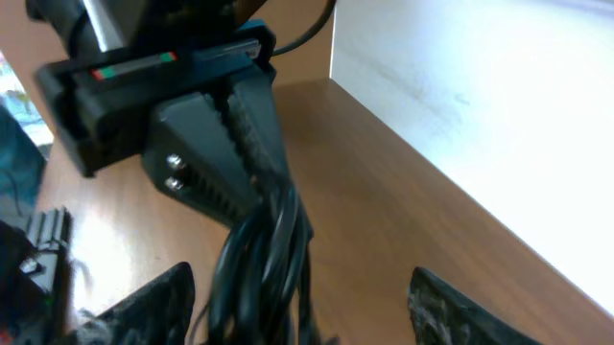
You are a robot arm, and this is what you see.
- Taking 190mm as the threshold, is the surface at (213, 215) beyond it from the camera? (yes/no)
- no
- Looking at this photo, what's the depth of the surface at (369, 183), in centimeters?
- about 67.3cm
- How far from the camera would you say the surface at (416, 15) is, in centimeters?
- about 67.0cm
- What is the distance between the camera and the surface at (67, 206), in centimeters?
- about 59.6cm
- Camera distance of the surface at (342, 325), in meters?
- about 0.441m
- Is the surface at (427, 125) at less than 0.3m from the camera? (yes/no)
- no
